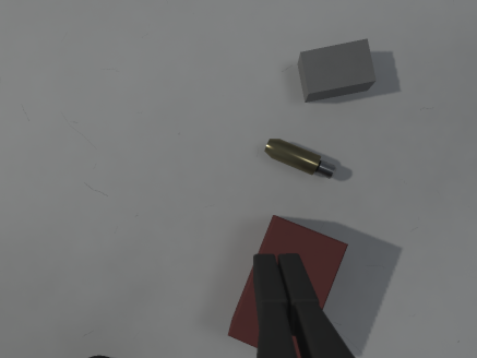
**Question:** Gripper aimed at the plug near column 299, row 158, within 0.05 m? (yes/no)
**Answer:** yes

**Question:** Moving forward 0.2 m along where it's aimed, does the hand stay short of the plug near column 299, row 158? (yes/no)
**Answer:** no

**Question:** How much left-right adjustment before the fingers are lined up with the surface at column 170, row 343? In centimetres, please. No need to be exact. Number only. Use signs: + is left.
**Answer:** +6

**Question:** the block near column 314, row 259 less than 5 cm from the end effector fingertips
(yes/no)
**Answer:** no

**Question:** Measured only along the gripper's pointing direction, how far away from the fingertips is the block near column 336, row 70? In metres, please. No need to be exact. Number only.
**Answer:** 0.14

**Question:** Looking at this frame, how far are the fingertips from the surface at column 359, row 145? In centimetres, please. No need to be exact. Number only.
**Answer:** 17

